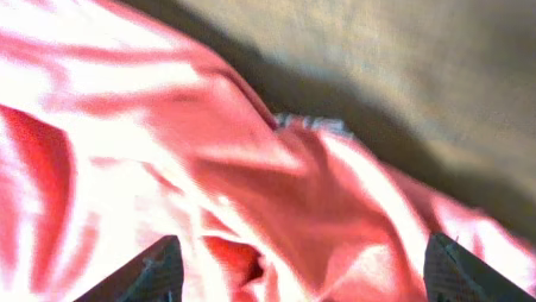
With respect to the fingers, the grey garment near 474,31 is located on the right.
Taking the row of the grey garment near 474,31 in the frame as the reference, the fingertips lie below it.
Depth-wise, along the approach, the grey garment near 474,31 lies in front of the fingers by 13.6cm.
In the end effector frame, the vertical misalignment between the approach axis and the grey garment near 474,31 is 3.1cm up.
